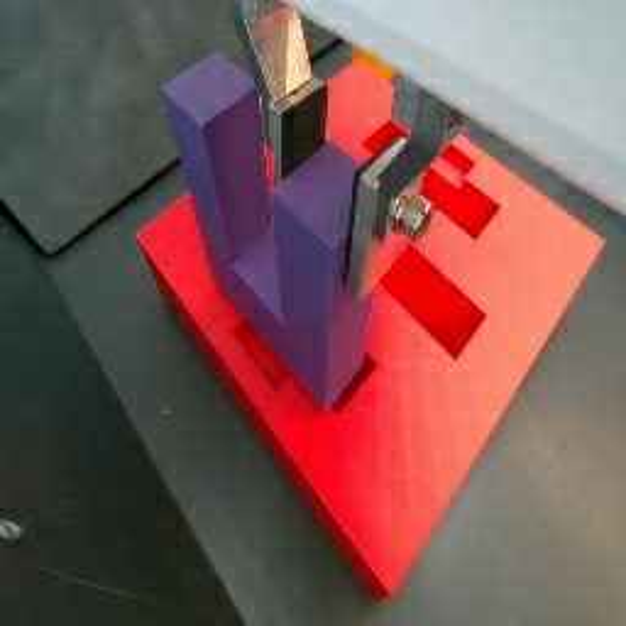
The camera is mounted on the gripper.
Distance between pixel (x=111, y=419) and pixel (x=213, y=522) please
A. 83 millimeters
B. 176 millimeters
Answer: A
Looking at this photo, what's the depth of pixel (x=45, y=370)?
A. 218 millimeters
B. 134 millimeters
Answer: A
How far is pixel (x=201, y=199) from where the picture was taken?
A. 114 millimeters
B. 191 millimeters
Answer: B
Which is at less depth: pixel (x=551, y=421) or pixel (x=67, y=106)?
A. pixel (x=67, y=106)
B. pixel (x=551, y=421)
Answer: B
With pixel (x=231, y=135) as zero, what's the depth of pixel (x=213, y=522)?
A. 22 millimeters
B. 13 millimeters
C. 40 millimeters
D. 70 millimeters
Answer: D
